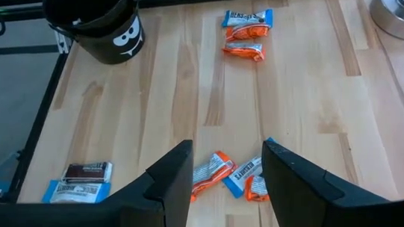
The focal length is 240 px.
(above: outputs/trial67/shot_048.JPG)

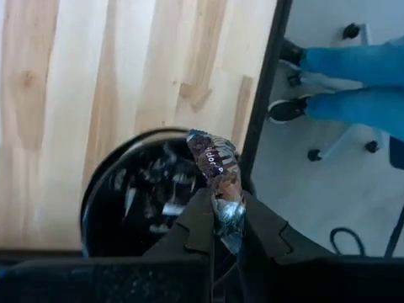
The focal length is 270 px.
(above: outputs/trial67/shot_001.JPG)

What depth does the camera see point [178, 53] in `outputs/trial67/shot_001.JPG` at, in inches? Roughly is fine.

12 inches

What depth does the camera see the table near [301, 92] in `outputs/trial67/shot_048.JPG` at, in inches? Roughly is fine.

15 inches

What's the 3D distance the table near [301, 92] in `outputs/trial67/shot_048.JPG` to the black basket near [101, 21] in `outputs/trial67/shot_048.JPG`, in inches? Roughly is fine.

13 inches

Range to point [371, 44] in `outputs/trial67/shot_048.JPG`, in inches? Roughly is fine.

16 inches

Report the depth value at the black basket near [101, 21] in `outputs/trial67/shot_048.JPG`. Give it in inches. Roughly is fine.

14 inches

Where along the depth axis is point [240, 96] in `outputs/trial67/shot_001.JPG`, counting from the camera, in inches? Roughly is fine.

13 inches

